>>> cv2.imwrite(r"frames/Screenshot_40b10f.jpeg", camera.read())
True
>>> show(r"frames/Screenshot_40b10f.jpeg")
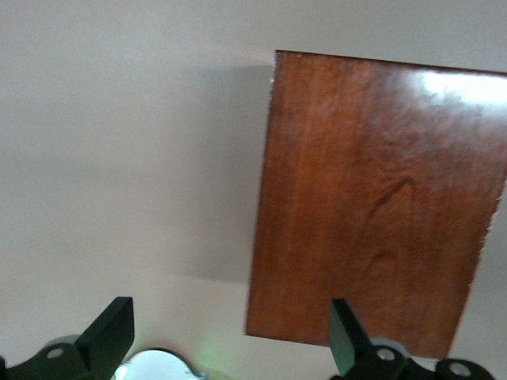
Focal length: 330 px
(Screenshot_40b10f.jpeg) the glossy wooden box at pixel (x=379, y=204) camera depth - 36.6 cm
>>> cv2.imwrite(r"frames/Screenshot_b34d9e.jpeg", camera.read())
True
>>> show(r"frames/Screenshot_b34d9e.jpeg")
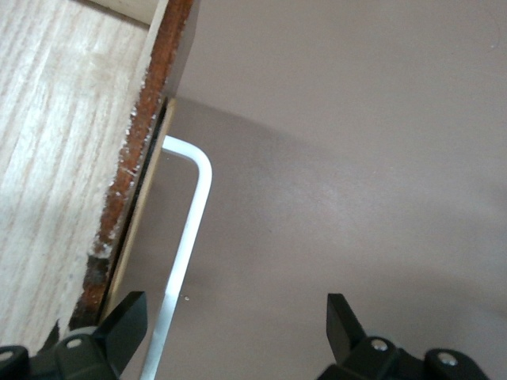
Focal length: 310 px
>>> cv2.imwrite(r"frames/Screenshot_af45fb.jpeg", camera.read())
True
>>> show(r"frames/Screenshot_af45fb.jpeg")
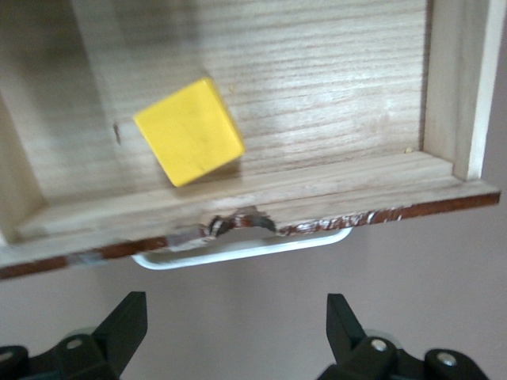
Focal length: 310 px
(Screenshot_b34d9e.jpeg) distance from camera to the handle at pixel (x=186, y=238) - 30.2 cm
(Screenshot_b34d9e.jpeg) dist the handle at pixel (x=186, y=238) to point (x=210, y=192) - 5.1 cm
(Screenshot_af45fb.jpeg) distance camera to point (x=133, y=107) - 21.6 cm
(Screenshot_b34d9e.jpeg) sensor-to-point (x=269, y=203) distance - 32.0 cm
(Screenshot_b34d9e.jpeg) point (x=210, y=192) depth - 30.9 cm
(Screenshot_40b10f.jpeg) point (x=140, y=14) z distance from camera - 53.1 cm
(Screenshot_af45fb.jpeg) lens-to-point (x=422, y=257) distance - 40.8 cm
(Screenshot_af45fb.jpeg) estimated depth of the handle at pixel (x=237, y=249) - 23.1 cm
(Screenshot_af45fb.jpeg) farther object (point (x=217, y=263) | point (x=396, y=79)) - Point (x=217, y=263)
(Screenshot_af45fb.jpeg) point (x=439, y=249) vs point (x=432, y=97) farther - Point (x=439, y=249)
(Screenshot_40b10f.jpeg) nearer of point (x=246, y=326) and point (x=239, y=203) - Point (x=246, y=326)
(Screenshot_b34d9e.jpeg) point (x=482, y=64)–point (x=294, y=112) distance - 26.0 cm
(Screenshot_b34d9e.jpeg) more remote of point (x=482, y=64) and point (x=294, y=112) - Point (x=482, y=64)
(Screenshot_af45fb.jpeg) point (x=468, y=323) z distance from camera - 44.5 cm
